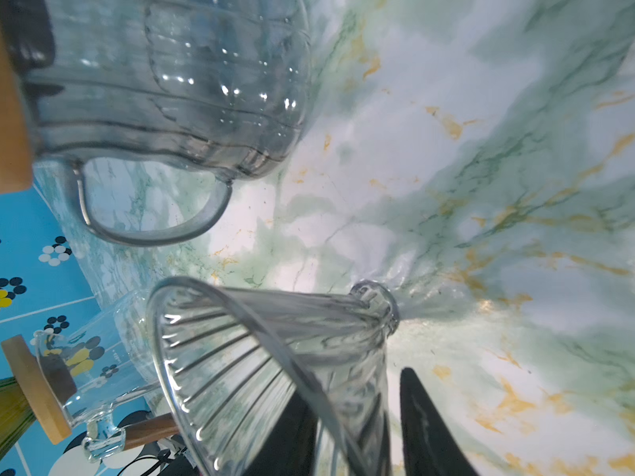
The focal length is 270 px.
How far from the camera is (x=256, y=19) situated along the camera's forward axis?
0.329 feet

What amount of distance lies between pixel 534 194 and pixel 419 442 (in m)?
0.081

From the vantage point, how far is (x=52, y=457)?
2.125 ft

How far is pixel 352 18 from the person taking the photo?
0.106 metres

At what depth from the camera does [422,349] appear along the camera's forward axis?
5.19 inches

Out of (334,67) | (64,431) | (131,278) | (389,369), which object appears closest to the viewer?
(334,67)

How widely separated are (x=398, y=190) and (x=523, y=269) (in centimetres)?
5.7

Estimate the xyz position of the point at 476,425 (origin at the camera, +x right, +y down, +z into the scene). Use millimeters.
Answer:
(80, 88, 124)

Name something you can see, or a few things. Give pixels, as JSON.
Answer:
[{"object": "dripper", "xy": [244, 362]}]

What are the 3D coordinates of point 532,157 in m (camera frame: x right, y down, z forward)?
(0.072, -0.025, 0.079)

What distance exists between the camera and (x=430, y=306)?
0.121 metres

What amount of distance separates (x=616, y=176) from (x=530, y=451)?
0.118 metres

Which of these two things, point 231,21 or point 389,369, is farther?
point 389,369

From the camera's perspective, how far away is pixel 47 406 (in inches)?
10.14

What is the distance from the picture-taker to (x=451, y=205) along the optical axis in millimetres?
101

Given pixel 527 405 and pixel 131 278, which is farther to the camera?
pixel 131 278

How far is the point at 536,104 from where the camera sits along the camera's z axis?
0.074m

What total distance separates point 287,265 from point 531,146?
0.147 m
